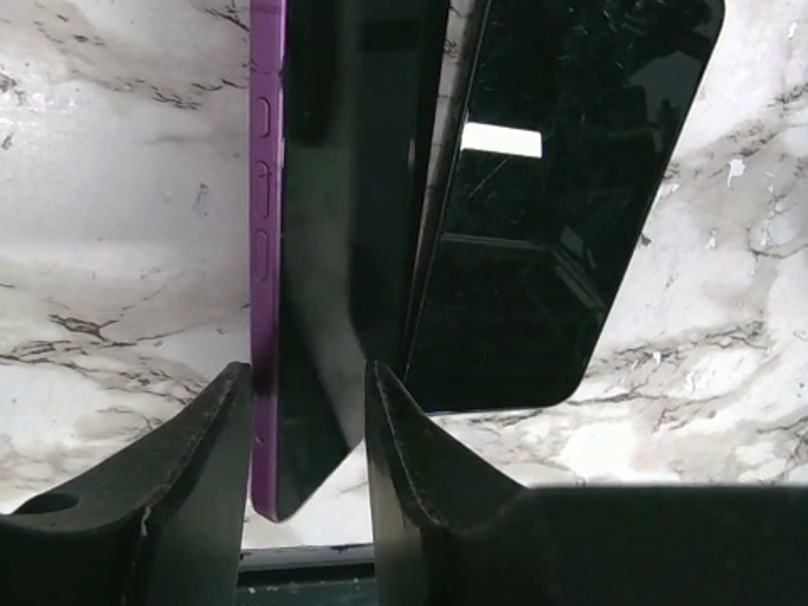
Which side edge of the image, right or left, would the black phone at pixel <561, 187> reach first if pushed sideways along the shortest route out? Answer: Right.
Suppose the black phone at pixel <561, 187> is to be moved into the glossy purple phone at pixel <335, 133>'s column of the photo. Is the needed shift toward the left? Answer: Yes.
